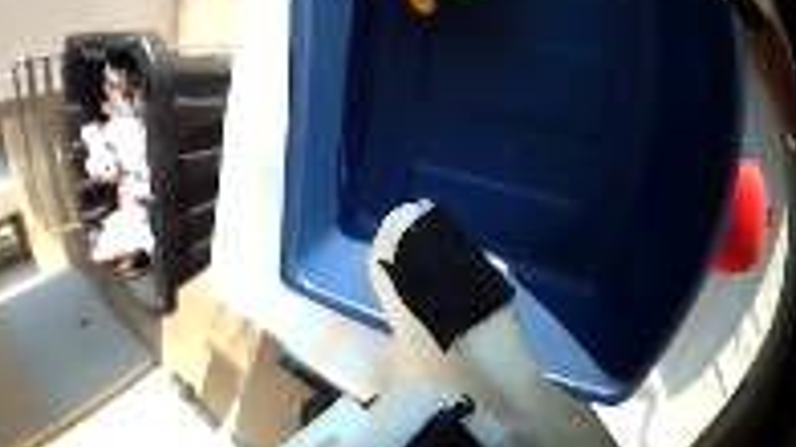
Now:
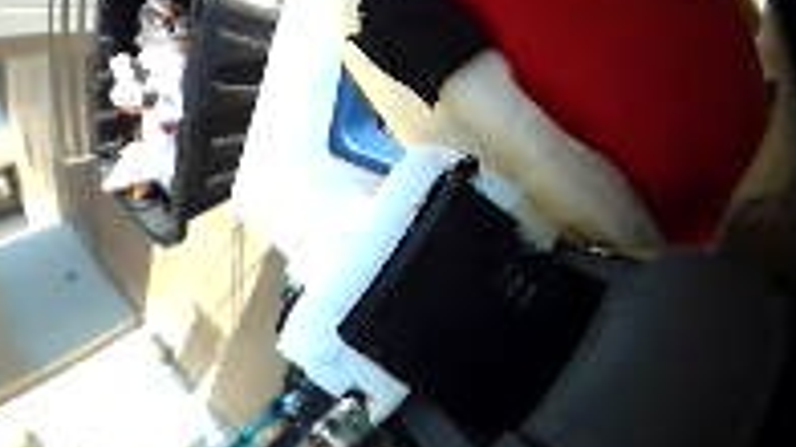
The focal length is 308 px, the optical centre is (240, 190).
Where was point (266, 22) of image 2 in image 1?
[222, 76]
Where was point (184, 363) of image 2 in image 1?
[206, 399]
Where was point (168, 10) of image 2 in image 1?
[125, 81]
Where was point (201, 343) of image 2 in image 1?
[220, 379]
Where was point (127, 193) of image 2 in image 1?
[115, 263]
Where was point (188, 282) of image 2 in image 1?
[199, 323]
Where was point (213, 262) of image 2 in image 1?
[218, 306]
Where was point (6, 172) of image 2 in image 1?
[11, 220]
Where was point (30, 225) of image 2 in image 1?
[40, 272]
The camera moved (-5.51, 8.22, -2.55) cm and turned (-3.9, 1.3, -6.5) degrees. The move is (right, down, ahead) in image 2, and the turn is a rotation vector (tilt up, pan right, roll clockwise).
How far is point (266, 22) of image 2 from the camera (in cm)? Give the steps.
Same point in image 1: (222, 76)
Lens distortion: too large to triangulate
Estimated depth ≈ 54.3 cm
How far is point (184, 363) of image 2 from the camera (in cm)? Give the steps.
Same point in image 1: (206, 399)
Lens distortion: too large to triangulate
Estimated depth ≈ 274.2 cm
